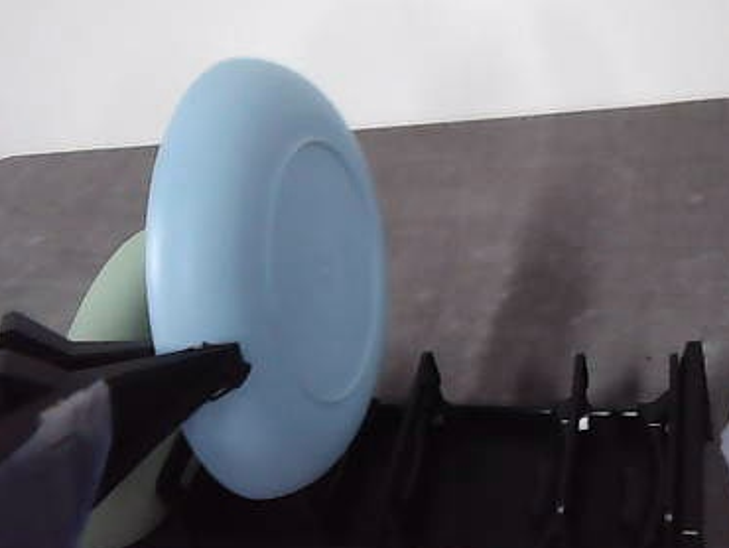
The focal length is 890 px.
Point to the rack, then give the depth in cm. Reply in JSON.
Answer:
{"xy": [566, 515], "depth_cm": 47.3}

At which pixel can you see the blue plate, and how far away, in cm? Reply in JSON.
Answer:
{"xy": [272, 274], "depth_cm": 39.2}

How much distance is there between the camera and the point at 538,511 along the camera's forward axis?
517 mm

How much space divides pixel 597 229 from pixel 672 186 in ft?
0.240

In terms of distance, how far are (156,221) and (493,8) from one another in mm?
508

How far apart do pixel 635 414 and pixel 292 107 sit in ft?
0.931

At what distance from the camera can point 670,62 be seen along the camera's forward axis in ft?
2.484

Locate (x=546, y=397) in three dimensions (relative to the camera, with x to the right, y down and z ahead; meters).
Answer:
(0.122, 0.083, 0.593)

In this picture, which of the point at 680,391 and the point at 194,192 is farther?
the point at 680,391

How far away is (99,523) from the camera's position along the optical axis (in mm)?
511

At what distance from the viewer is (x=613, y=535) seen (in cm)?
49.9

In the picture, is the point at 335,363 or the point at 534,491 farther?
the point at 534,491

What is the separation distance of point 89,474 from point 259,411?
263mm

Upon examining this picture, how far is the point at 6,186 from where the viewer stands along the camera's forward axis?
102.8 centimetres

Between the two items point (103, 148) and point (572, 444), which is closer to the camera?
point (572, 444)

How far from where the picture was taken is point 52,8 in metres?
0.918

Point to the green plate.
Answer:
(117, 330)

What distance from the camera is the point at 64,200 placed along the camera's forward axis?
3.178 feet

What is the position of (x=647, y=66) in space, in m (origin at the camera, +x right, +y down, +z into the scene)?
(0.251, -0.185, 0.767)

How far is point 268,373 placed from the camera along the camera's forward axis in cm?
38.7
